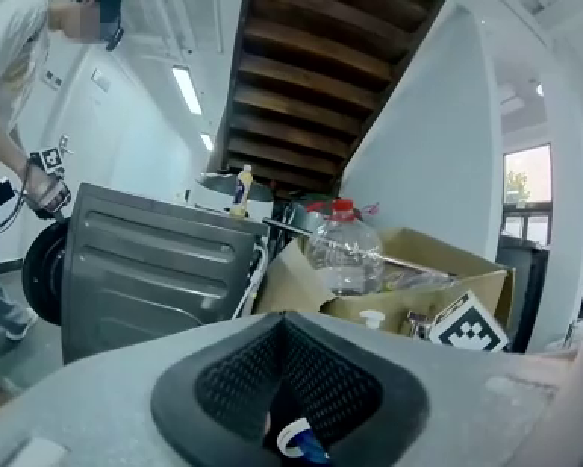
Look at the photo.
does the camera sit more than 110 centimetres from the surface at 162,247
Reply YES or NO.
NO
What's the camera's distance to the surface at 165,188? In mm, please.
3827
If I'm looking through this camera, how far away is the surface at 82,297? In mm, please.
501
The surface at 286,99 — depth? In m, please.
1.749
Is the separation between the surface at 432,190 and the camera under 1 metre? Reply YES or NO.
NO
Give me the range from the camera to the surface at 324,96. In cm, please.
166.0
